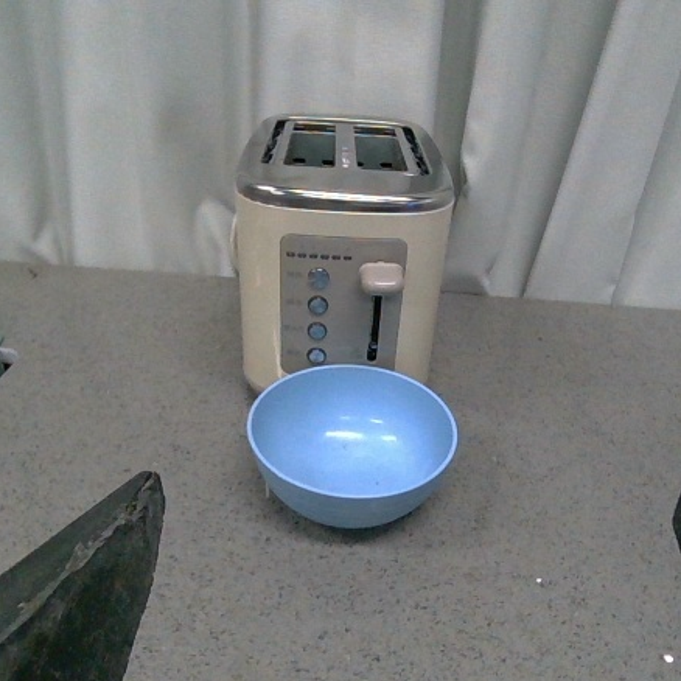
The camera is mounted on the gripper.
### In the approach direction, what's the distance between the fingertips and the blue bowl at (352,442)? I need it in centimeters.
30.0 cm from the fingertips.

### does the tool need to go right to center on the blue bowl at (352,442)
Nope

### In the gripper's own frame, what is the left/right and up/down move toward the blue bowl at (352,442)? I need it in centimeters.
It's 1.3 cm left and 20.3 cm down.

